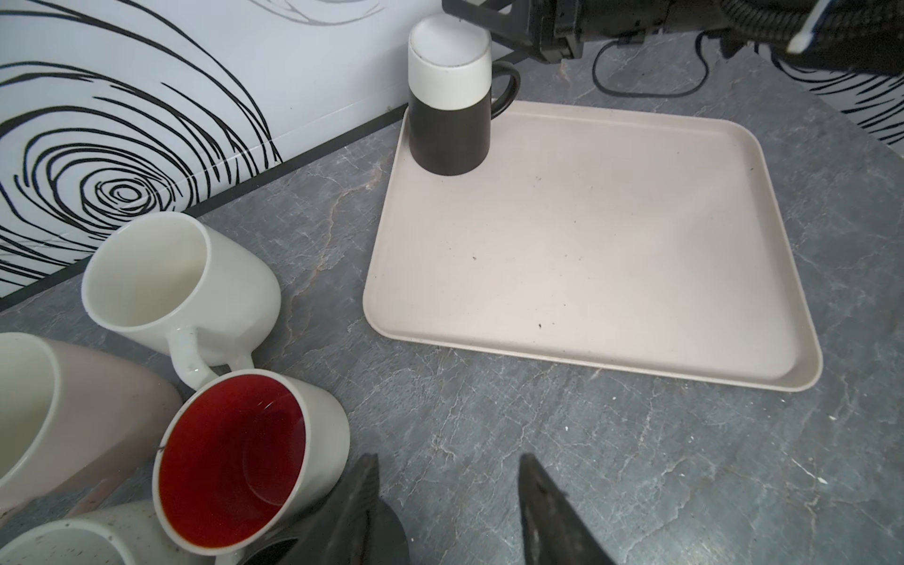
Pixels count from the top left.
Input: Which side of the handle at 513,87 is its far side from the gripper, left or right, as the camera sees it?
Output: Right.
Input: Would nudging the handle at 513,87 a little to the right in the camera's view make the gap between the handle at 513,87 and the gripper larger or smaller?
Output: Larger.
